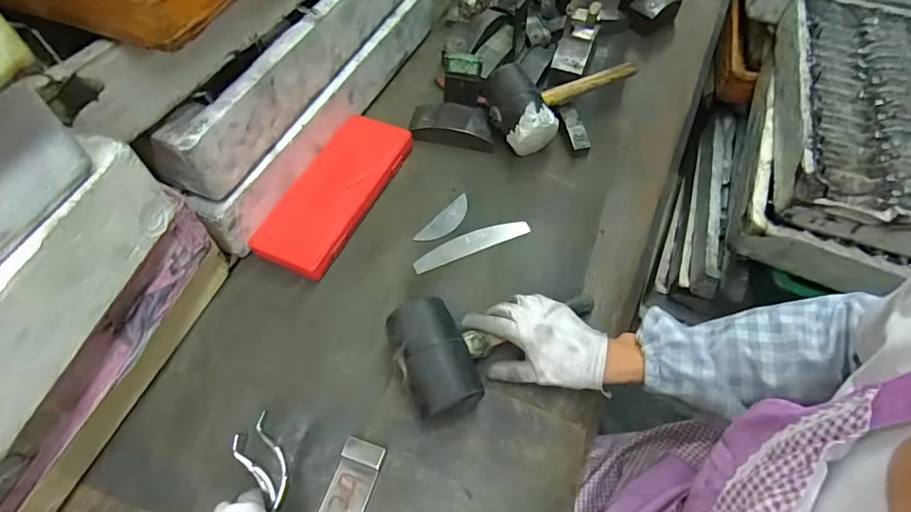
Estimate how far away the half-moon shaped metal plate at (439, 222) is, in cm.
64.0
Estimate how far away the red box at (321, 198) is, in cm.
63.5
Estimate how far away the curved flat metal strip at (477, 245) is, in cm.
61.7
